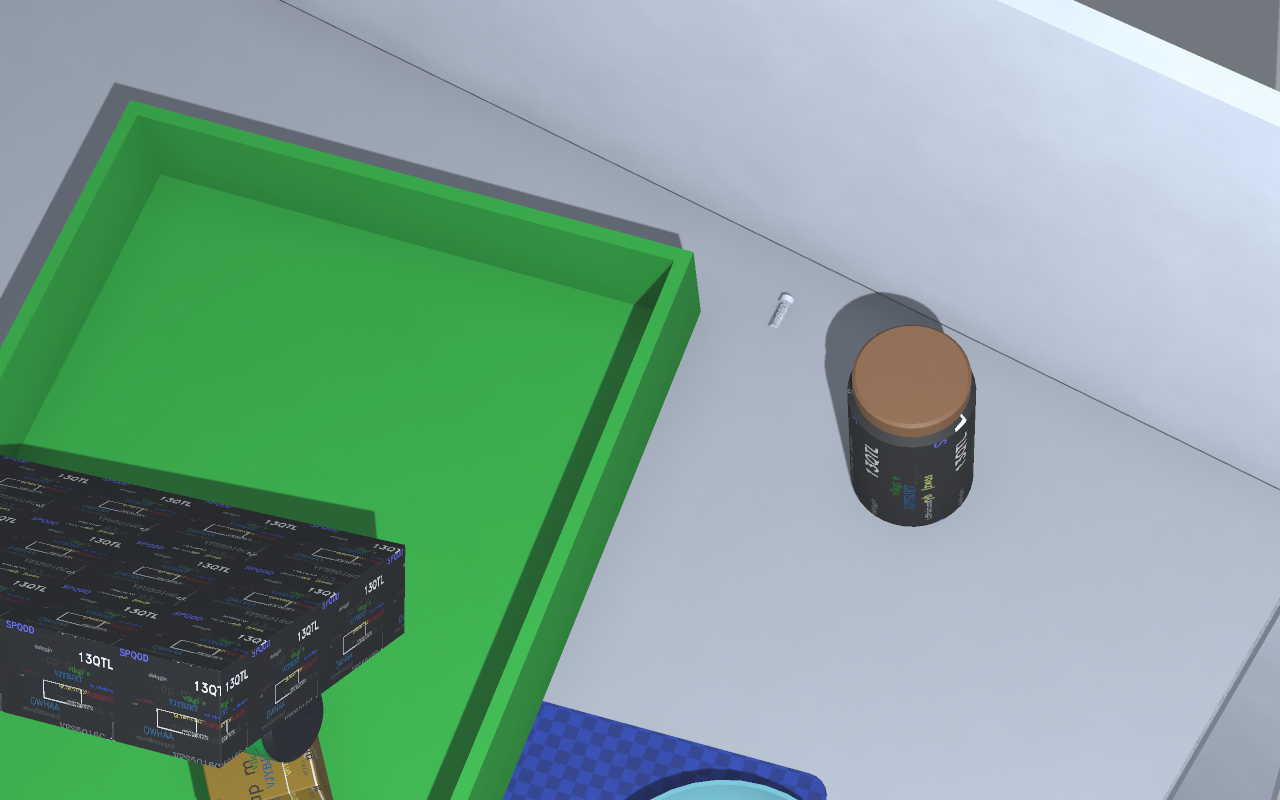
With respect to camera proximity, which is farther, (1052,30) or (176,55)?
(176,55)

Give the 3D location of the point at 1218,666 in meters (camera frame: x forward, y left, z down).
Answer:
(1.862, -0.353, 0.162)

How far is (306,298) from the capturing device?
203.7 cm

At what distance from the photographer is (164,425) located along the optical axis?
2.00 m

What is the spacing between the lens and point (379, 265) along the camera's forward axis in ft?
6.71

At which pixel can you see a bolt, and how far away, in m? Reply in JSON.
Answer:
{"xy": [781, 311], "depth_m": 2.000}

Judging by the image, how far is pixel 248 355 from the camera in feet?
6.62

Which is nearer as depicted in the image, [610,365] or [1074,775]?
[1074,775]

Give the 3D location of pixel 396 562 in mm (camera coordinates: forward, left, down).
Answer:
(1784, 142, 95)

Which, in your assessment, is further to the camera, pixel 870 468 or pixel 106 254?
pixel 106 254

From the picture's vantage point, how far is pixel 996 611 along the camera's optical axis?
1.89 meters

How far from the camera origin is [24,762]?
1890 mm

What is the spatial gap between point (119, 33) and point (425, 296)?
323mm

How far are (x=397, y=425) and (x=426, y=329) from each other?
73mm

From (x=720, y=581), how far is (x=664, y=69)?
32.5 centimetres

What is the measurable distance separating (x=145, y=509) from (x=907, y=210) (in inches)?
19.81

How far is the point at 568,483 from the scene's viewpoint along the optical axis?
1.95 meters

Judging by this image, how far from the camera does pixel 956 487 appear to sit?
1.89 meters
